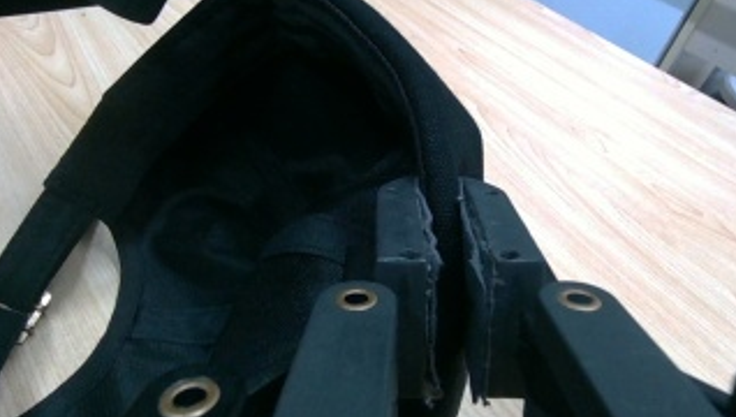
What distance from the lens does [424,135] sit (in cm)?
11.5

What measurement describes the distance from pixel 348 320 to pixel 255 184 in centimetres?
14.8

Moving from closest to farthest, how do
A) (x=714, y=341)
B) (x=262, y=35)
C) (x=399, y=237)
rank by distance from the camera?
(x=399, y=237) → (x=262, y=35) → (x=714, y=341)

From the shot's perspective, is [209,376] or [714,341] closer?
[209,376]

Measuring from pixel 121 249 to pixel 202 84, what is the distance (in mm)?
81

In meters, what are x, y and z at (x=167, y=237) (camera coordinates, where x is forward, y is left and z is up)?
(0.217, 0.084, -0.012)

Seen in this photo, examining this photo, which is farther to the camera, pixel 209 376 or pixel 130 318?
pixel 130 318

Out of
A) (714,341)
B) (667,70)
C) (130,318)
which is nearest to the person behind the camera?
(130,318)

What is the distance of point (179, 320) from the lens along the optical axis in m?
0.202

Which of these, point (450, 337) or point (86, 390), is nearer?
point (450, 337)

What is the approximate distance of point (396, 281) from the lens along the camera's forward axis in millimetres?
78

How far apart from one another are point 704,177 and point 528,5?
283 millimetres

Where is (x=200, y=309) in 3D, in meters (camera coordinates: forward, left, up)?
(0.205, 0.066, -0.040)

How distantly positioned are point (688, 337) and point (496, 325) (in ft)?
0.734

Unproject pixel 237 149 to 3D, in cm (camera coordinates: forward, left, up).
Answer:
(20.8, 5.3, 2.4)

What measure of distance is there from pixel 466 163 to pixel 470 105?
26.1 cm

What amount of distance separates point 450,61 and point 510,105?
0.069 m

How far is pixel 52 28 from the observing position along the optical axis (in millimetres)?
352

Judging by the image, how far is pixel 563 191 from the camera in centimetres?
31.3

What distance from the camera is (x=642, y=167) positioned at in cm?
34.5

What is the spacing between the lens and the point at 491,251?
0.261ft

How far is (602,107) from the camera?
1.311ft

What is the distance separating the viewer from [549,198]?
12.03 inches
